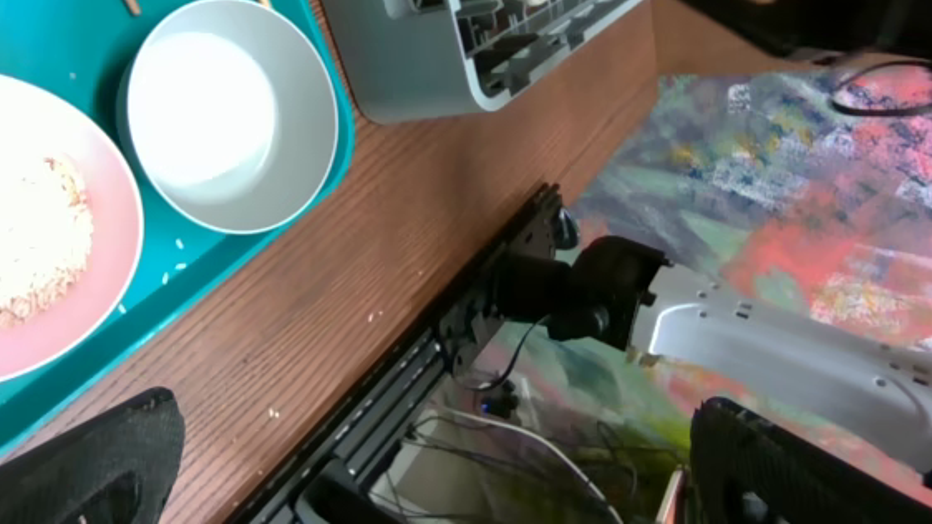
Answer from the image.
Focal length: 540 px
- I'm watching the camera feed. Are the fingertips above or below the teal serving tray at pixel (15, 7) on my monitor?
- Below.
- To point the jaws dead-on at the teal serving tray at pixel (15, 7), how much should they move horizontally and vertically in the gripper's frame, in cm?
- 18.9 cm left / 5.6 cm up.
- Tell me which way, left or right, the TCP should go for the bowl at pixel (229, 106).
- Left.
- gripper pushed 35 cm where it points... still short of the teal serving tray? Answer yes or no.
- No.
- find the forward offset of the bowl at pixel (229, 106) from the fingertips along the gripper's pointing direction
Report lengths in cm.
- 24.4 cm.
